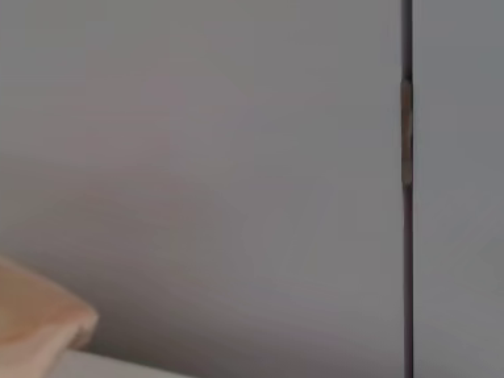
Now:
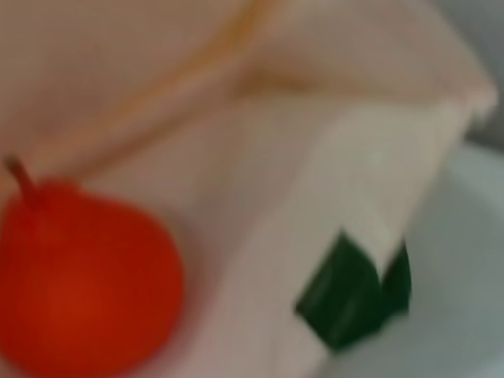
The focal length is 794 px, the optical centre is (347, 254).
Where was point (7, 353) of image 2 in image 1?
out of view
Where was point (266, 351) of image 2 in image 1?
out of view
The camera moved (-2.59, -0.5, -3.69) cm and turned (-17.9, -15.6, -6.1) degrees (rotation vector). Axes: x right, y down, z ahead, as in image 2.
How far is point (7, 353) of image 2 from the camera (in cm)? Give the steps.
Same point in image 1: out of view, so can't triangulate
Depth ≈ 30.9 cm
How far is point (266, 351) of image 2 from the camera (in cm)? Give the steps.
Same point in image 1: out of view, so can't triangulate
Depth ≈ 30.5 cm
